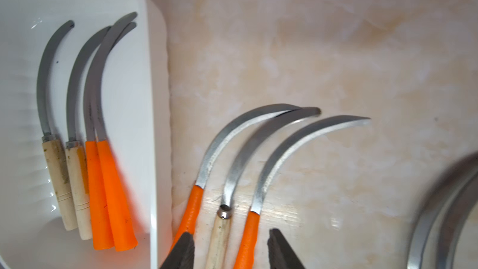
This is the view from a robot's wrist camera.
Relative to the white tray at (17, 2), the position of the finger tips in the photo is lower.
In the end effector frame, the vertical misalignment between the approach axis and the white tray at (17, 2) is 10.7 centimeters up.
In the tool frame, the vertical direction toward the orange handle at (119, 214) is down.
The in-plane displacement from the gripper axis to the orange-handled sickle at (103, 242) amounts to 18.5 centimeters to the left and 17.7 centimeters down.
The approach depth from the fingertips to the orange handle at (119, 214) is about 14.0 centimeters.
